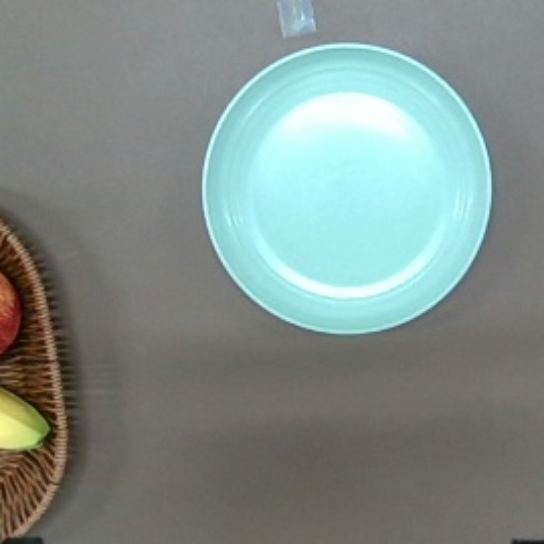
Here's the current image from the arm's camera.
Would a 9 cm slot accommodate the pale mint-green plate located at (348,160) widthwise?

No.

